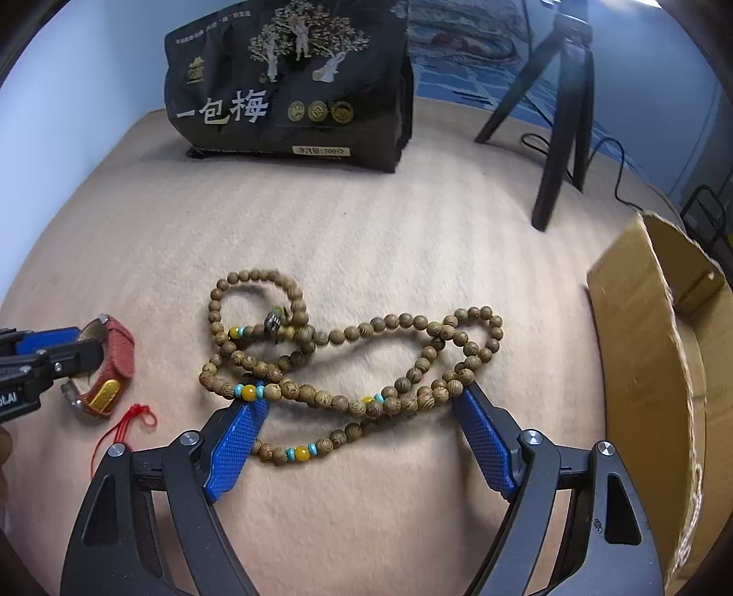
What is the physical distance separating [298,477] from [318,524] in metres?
0.021

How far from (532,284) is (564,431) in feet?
0.276

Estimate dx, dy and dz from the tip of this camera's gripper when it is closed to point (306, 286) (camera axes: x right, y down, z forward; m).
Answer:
(-0.029, -0.046, 0.012)

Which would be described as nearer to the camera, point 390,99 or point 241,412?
point 241,412

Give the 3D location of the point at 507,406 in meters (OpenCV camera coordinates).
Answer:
(0.065, 0.045, 0.107)

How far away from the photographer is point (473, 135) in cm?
24.5

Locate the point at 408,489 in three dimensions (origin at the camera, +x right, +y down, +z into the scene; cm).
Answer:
(1.8, 7.1, 9.1)

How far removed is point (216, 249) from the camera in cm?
15.6

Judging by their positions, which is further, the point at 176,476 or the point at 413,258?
the point at 413,258

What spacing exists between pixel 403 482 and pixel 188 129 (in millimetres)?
324

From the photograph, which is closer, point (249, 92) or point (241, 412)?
point (241, 412)

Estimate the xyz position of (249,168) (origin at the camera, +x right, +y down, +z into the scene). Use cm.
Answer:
(-9.3, -11.5, 20.5)

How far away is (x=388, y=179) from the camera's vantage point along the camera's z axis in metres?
0.191

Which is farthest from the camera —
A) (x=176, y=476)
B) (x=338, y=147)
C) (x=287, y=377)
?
(x=338, y=147)

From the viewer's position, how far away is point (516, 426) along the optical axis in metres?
0.075

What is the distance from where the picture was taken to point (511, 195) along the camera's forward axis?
0.188 m

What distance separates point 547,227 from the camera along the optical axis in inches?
6.75

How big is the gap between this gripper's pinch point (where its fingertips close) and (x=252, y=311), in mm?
64

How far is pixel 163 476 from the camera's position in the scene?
5.5 centimetres

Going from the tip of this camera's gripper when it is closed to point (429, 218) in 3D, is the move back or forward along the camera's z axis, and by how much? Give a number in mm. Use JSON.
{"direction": "forward", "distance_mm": 39}

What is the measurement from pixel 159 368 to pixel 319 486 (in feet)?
0.322

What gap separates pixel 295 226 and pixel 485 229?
0.393ft

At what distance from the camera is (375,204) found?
6.87 inches

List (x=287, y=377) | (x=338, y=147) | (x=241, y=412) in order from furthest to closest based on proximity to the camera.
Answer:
(x=338, y=147) → (x=287, y=377) → (x=241, y=412)

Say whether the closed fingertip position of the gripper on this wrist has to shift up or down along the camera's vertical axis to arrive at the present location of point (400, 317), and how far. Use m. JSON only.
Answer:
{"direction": "up", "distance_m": 0.031}

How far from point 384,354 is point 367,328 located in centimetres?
1.4

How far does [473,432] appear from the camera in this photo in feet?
0.288
